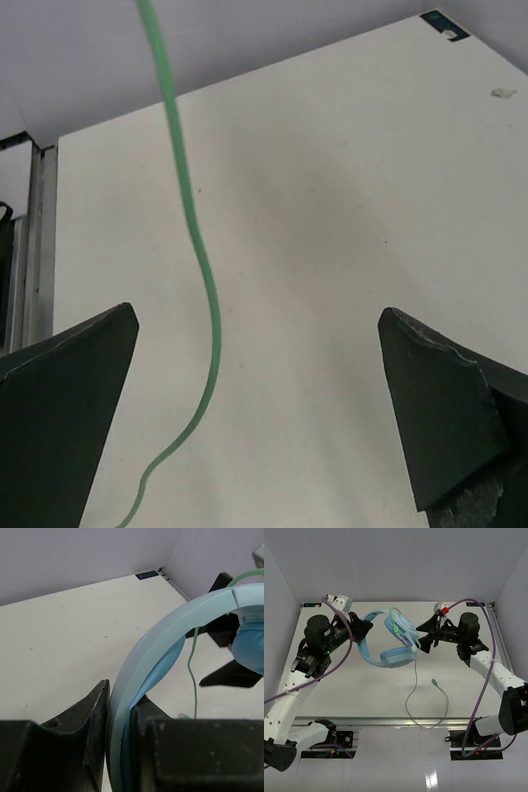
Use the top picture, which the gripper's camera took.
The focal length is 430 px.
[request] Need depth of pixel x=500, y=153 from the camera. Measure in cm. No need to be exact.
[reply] About 52 centimeters.
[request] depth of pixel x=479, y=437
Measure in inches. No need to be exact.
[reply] Roughly 3 inches from the viewpoint.
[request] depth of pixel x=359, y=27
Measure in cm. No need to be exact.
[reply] That's 78 centimeters.
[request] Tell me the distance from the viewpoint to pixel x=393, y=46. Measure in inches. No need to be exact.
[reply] Maybe 28 inches.
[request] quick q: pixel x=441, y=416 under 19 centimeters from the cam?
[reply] yep
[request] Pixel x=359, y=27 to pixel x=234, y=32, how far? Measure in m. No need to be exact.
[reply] My estimate is 0.23 meters.
